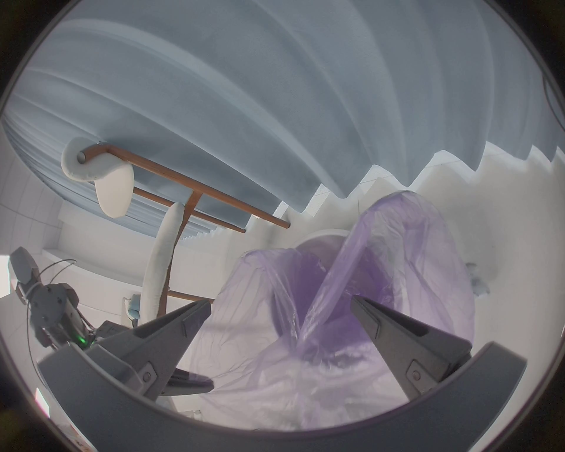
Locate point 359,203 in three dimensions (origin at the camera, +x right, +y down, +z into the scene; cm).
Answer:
(25.7, -7.7, 46.4)

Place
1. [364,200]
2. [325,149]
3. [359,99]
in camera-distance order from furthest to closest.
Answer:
1. [364,200]
2. [325,149]
3. [359,99]

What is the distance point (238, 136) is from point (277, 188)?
0.625ft

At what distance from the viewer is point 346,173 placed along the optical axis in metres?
0.38

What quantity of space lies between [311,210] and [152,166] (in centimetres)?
54.6

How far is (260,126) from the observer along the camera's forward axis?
13.49 inches

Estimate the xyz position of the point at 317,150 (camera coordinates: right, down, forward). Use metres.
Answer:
(0.078, -0.167, 0.307)

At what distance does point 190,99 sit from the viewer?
9.45 inches

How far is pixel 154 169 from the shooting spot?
29.1cm

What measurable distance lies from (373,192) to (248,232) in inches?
24.94

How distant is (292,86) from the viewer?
0.670 feet

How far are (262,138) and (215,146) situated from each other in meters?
0.12

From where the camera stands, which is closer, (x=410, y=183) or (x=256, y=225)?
(x=410, y=183)

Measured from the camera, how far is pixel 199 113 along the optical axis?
268 millimetres

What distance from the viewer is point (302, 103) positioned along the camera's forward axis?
0.753ft

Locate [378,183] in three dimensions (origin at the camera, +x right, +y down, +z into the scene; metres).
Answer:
(0.311, -0.139, 0.424)

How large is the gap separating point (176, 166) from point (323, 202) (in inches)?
21.12

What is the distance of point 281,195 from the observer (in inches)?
19.26

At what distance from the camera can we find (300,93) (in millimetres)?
216

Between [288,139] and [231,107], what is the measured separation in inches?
6.45

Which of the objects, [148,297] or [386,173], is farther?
[386,173]

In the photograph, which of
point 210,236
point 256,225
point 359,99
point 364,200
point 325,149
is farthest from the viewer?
point 210,236

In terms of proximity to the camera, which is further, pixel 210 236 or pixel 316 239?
pixel 210 236
